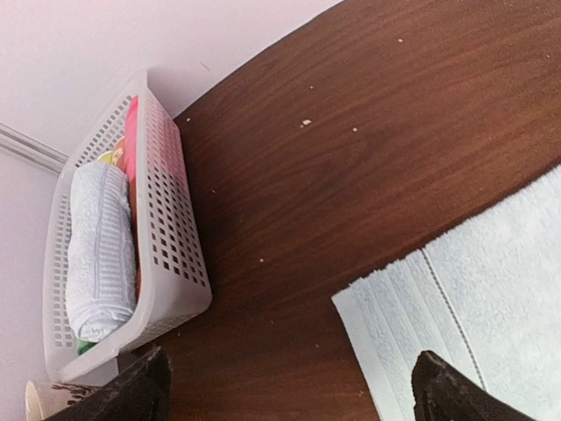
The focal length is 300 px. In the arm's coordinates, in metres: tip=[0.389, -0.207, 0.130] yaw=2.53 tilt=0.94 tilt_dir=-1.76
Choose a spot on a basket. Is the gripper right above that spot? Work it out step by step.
Basket: at (176, 294)
Where the gripper would land: (371, 353)
Error right in the picture ≈ -0.132 m
Error up in the picture ≈ 0.042 m
Picture right, in the arm's axes = (cos(yaw), sin(yaw)) = (cos(2.53), sin(2.53)) = (-0.819, 0.574)
Picture up, in the arm's axes = (-sin(yaw), cos(yaw)) = (-0.574, -0.819)
Move = error right × picture right + error up × picture up = -0.132 × (-0.819, 0.574) + 0.042 × (-0.574, -0.819) = (0.084, -0.110) m
New position = tip + move = (0.389, -0.207) + (0.084, -0.110) = (0.473, -0.317) m
Distance to move = √(0.084² + (-0.110)²) = 0.138 m
Lined up (within 0.02 m)? 0.138 ≥ 0.02, so no
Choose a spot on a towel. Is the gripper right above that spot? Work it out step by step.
Towel: at (102, 267)
Where the gripper would land: (371, 353)
Error right in the picture ≈ -0.179 m
Error up in the picture ≈ 0.055 m
Picture right, in the arm's axes = (cos(yaw), sin(yaw)) = (cos(2.53), sin(2.53)) = (-0.819, 0.574)
Picture up, in the arm's axes = (-sin(yaw), cos(yaw)) = (-0.574, -0.819)
Move = error right × picture right + error up × picture up = -0.179 × (-0.819, 0.574) + 0.055 × (-0.574, -0.819) = (0.115, -0.148) m
New position = tip + move = (0.389, -0.207) + (0.115, -0.148) = (0.504, -0.355) m
Distance to move = √(0.115² + (-0.148)²) = 0.187 m
Lined up (within 0.02 m)? 0.187 ≥ 0.02, so no
